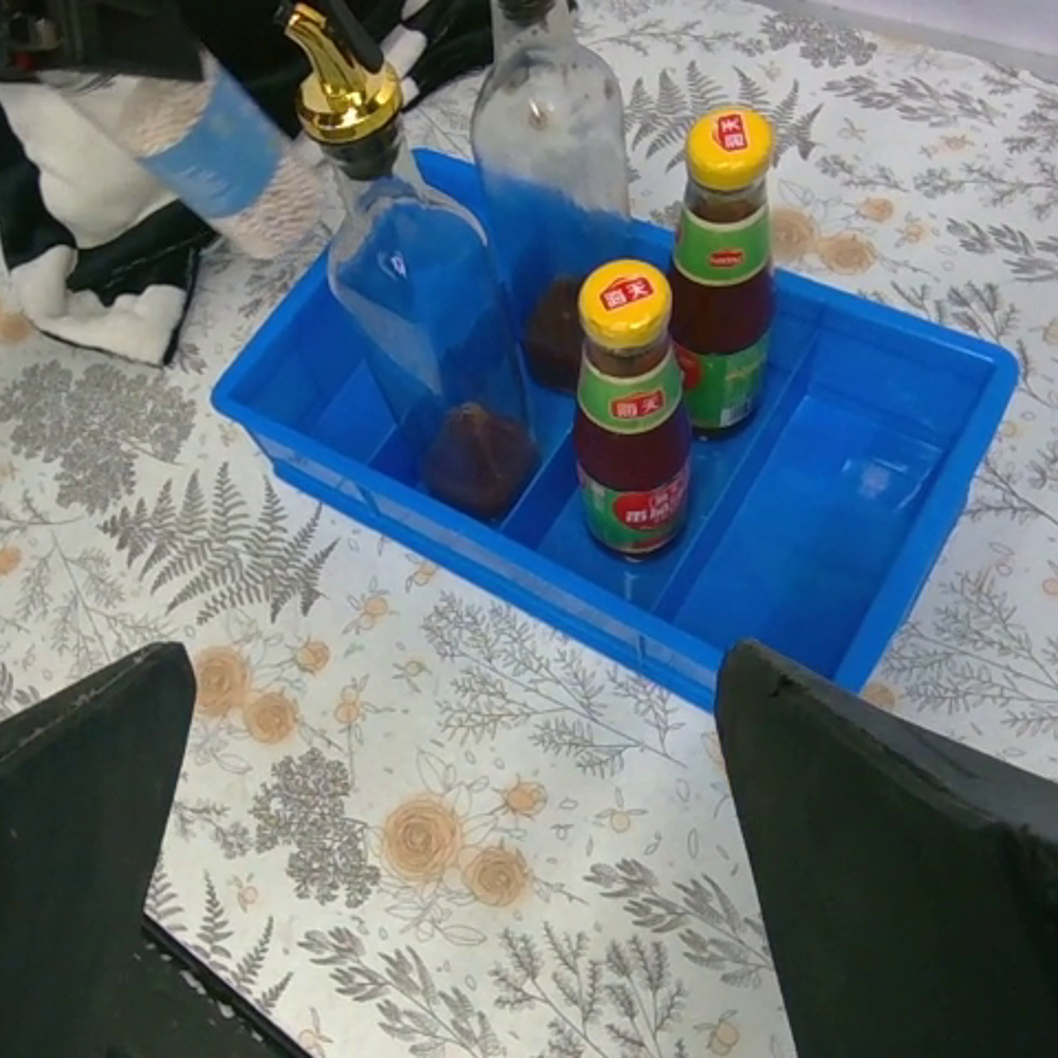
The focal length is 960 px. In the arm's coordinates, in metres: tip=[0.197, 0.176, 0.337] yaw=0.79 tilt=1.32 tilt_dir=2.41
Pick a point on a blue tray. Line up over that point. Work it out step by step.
Blue tray: at (832, 490)
Spot straight below the gripper: (603, 876)
Offset right in the image ≈ 0.132 m
Offset up in the image ≈ 0.187 m
Image right, in the arm's axes = (cos(yaw), sin(yaw)) = (cos(0.79), sin(0.79)) = (0.704, 0.710)
Image up, in the arm's axes = (-sin(yaw), cos(yaw)) = (-0.710, 0.704)
Move = offset right × image right + offset up × image up = 0.132 × (0.704, 0.710) + 0.187 × (-0.710, 0.704) = (-0.040, 0.225) m
Goal = tip + move = (0.197, 0.176) + (-0.040, 0.225) = (0.157, 0.401) m
Length of the move = √((-0.040)² + 0.225²) = 0.229 m
Lined up before the move (within 0.02 m)? 0.229 ≥ 0.02, so no
